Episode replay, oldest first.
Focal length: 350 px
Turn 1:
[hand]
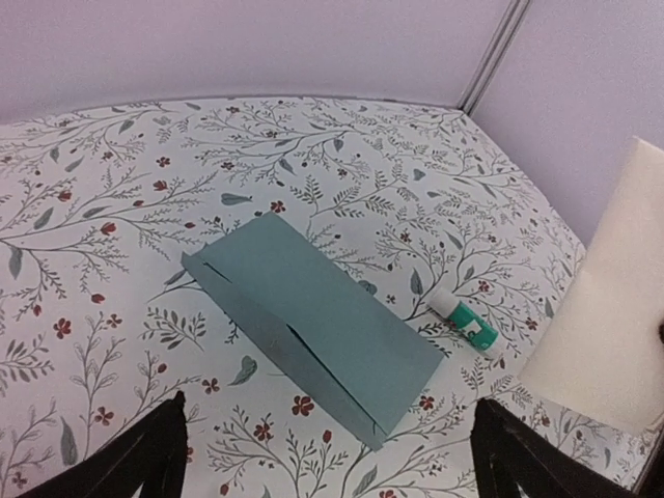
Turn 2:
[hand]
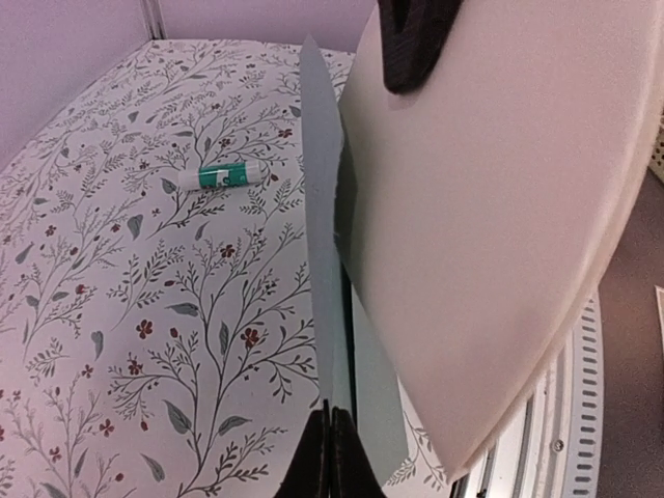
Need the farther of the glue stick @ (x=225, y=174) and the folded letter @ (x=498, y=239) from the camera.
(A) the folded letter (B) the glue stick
(B)

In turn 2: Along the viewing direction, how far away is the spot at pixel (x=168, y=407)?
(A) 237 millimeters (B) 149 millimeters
(A)

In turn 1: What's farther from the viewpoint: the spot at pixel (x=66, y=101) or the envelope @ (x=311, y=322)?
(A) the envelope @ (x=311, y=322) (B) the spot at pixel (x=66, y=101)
(B)

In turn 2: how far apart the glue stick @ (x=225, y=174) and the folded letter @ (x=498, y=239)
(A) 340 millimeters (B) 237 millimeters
(A)

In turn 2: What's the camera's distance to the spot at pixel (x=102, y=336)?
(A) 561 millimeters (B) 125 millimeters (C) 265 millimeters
(C)

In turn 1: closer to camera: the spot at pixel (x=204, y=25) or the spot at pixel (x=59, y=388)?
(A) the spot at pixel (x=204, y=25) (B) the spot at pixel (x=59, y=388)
(B)

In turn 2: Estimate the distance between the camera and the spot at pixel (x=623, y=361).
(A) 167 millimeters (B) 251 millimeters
(B)

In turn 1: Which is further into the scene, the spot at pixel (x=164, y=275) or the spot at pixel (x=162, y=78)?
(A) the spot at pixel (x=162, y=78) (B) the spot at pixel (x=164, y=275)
(A)

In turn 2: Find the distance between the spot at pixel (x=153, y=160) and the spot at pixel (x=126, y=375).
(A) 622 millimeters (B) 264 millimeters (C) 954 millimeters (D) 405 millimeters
(B)

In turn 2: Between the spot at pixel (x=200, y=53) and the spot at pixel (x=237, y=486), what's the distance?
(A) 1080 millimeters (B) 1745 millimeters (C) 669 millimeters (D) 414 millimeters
(C)

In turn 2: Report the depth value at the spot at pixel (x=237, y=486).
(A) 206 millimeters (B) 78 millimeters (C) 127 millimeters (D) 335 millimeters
(A)

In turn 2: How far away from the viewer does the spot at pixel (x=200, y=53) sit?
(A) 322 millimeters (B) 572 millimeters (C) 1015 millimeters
(B)

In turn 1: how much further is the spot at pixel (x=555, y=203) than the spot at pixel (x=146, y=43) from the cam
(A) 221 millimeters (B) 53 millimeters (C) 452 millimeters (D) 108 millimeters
(A)

